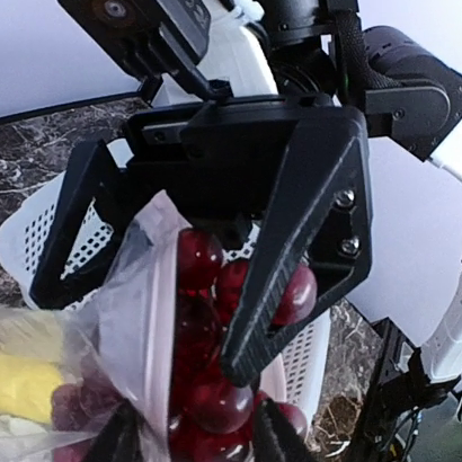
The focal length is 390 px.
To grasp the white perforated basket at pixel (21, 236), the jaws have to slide left.
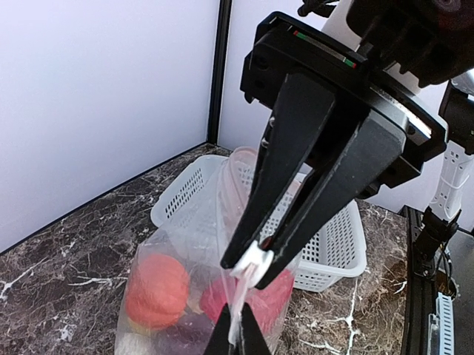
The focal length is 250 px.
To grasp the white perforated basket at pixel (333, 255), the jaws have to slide right.
